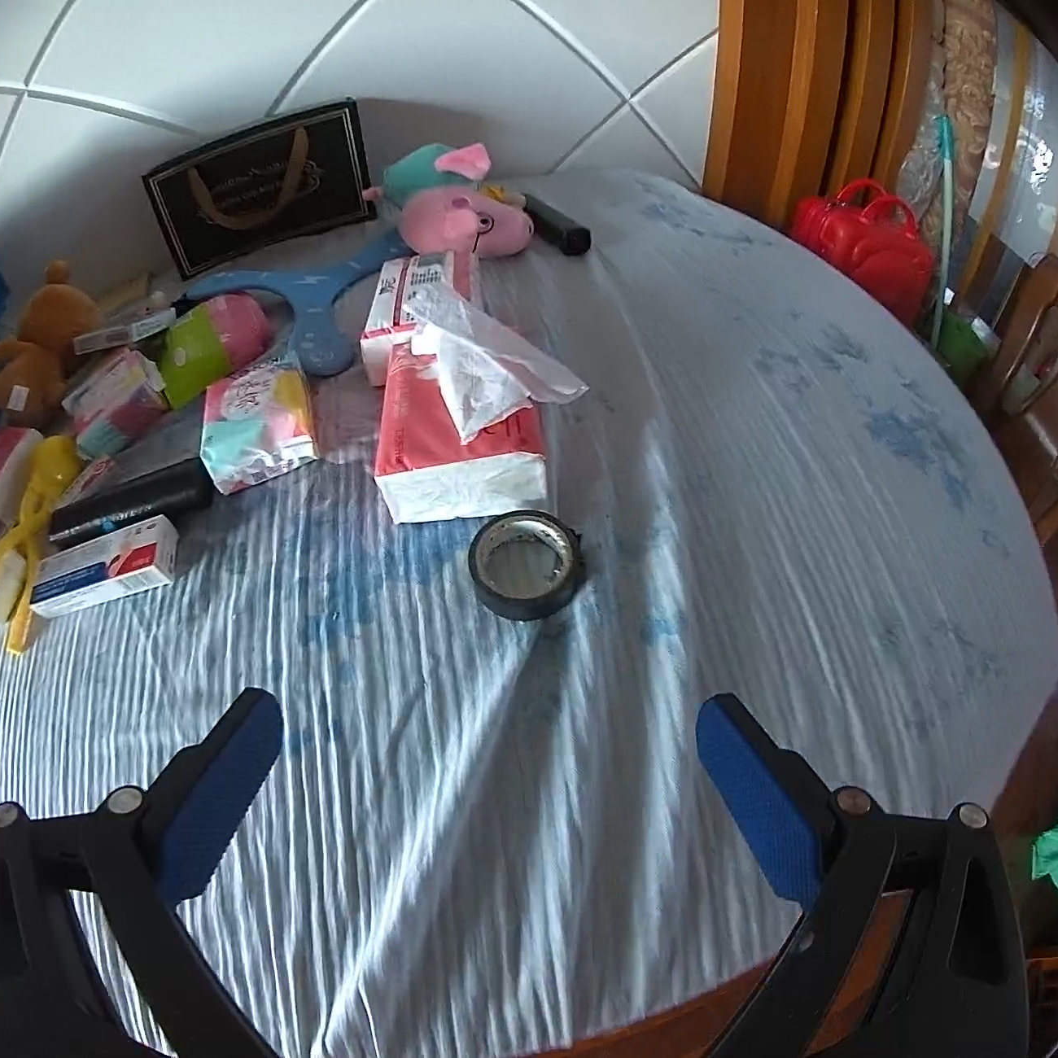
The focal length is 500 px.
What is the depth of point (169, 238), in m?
0.460
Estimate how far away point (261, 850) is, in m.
0.192
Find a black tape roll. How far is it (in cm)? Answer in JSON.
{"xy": [526, 564], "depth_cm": 26.5}
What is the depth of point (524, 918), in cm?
17.2
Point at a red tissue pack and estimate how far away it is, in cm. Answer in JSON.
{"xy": [451, 443], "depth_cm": 24.7}
